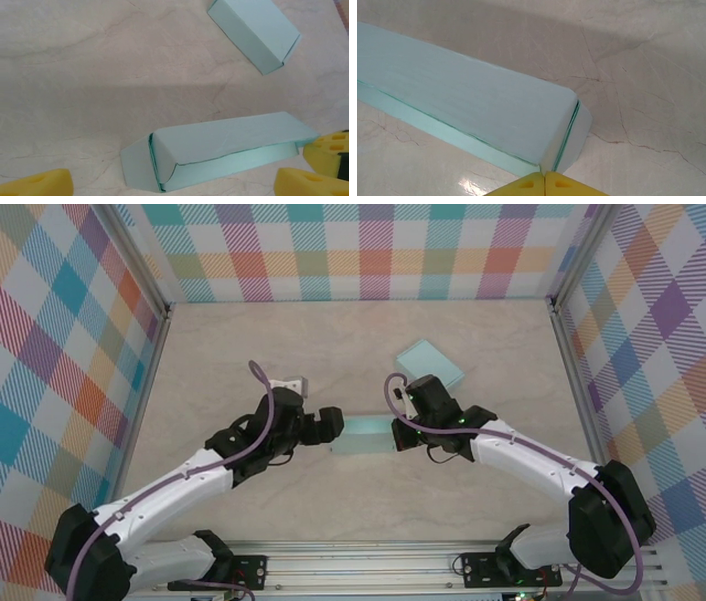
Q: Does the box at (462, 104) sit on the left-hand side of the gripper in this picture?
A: Yes.
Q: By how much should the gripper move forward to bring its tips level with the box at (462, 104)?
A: 1.7 cm.
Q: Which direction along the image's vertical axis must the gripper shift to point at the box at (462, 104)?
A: Up.
